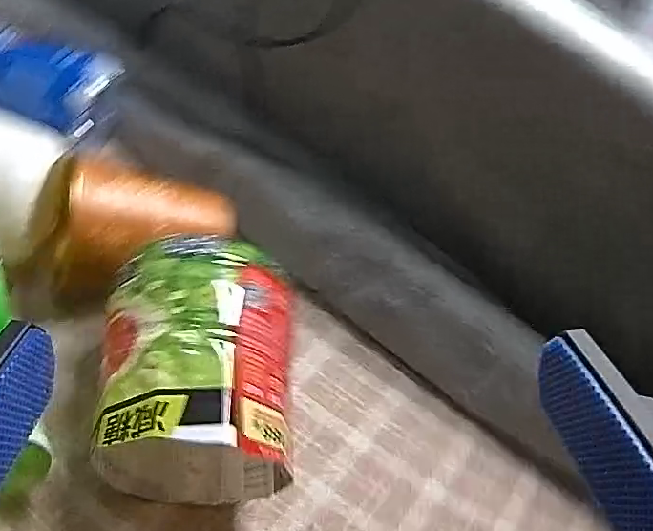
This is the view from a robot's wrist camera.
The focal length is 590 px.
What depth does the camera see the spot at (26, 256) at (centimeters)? 27.7 cm from the camera.
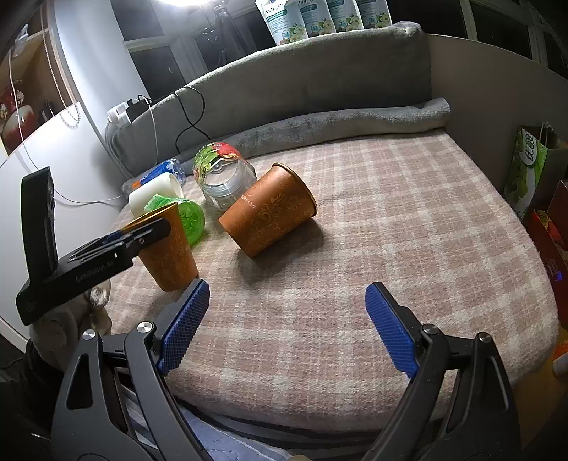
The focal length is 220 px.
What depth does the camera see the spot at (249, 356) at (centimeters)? 15.5 cm from the camera.
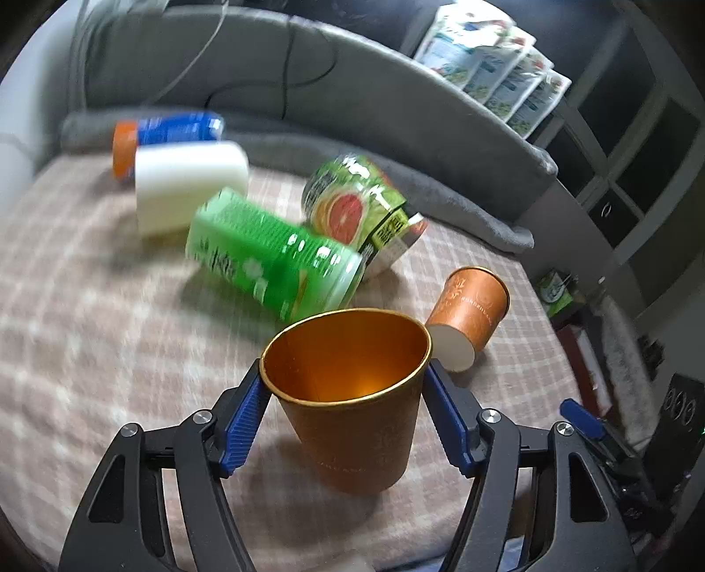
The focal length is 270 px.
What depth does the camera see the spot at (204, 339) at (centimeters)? 16.3 cm from the camera.
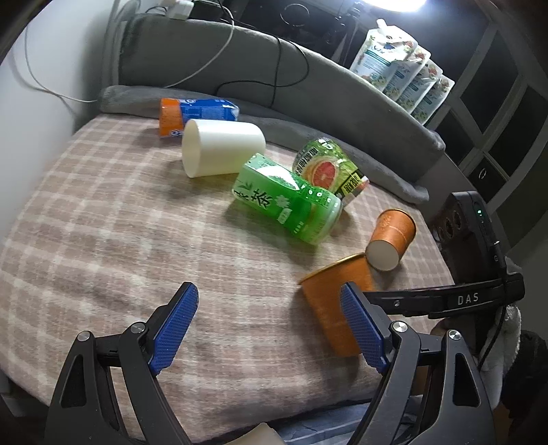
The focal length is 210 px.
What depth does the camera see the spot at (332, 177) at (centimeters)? 27.0 cm from the camera.
